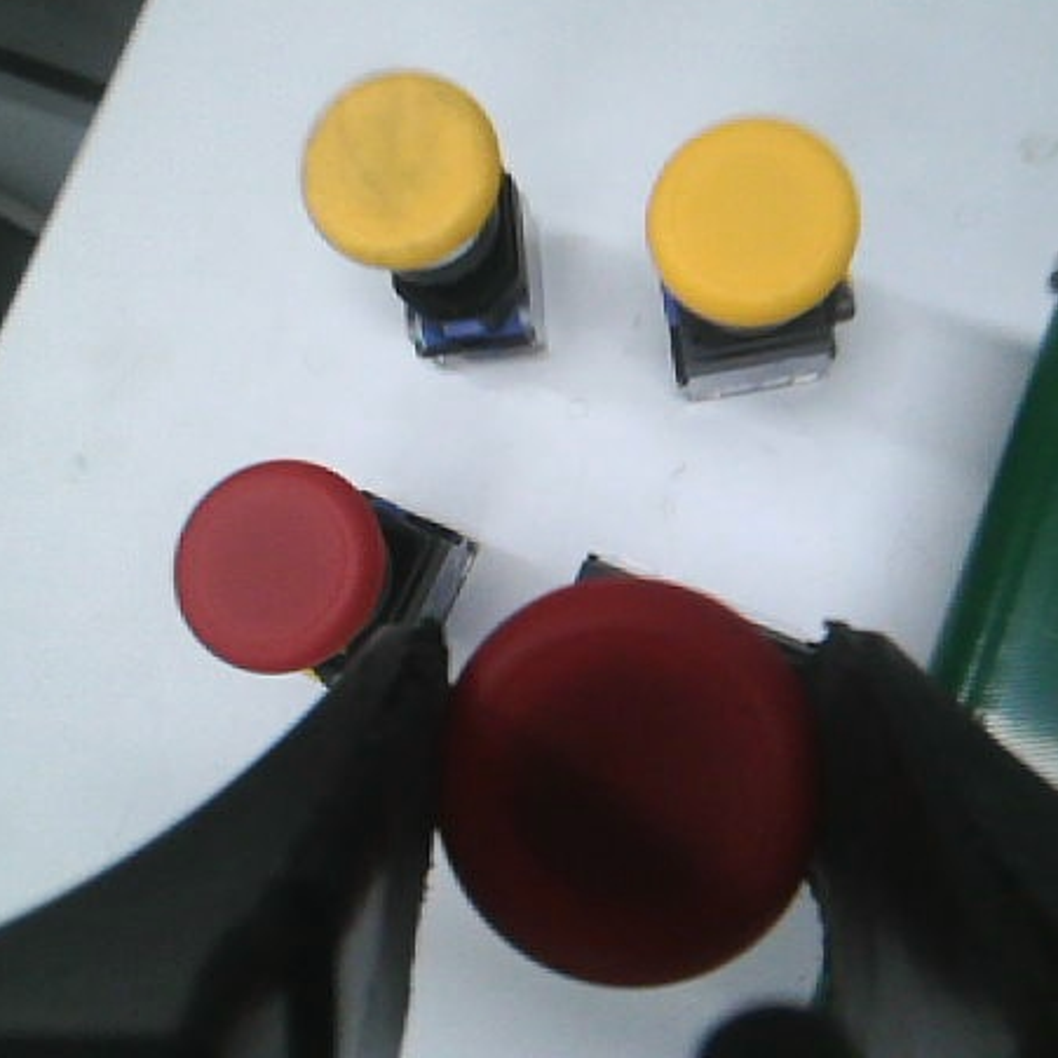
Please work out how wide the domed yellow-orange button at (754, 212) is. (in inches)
1.5 inches.
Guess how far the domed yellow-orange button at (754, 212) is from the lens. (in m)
0.208 metres.
